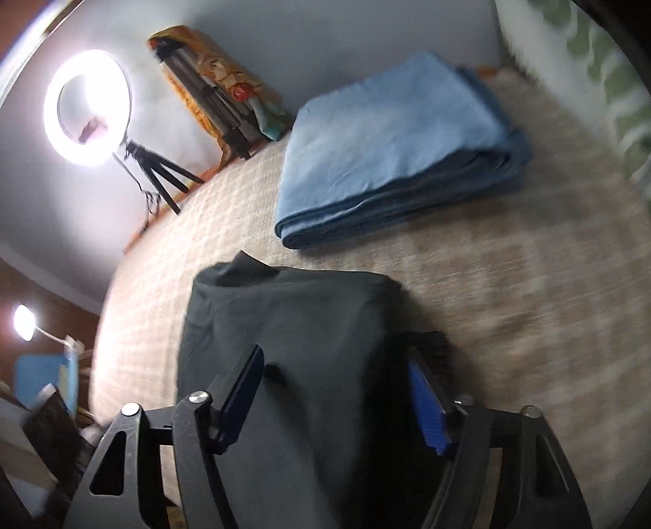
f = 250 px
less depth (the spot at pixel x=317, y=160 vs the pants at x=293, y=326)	the pants at x=293, y=326
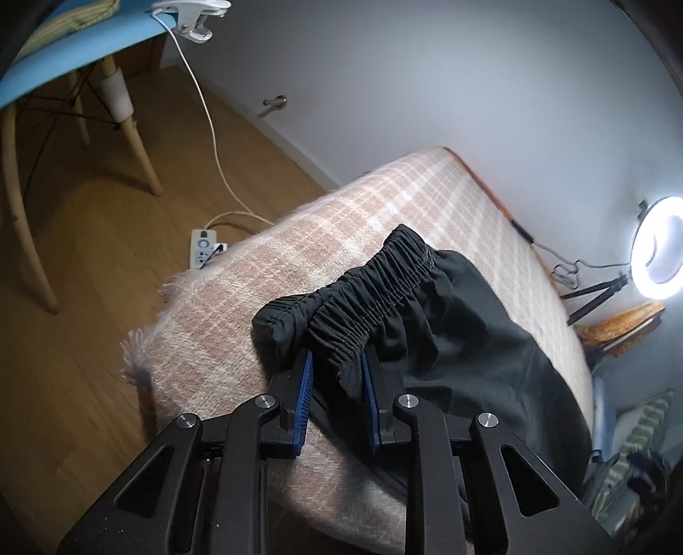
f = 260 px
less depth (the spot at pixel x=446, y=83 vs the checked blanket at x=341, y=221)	the checked blanket at x=341, y=221
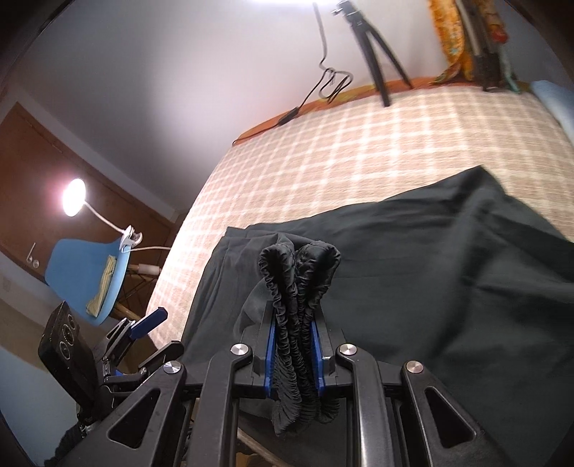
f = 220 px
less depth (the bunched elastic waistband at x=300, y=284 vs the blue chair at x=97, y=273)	the bunched elastic waistband
